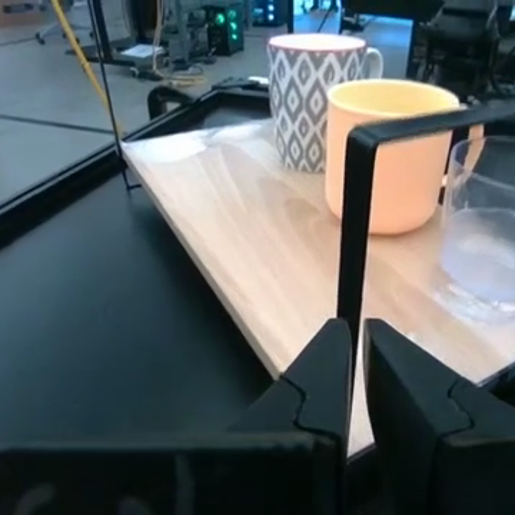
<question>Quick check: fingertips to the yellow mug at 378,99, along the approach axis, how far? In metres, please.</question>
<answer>0.265 m</answer>
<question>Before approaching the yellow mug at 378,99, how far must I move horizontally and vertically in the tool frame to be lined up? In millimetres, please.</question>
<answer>Right: 36 mm; up: 52 mm</answer>
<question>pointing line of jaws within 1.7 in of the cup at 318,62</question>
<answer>No</answer>
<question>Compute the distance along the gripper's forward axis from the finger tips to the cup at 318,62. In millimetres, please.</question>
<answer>301 mm</answer>
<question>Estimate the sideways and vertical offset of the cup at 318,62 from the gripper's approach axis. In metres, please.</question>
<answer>Left: 0.008 m; up: 0.079 m</answer>
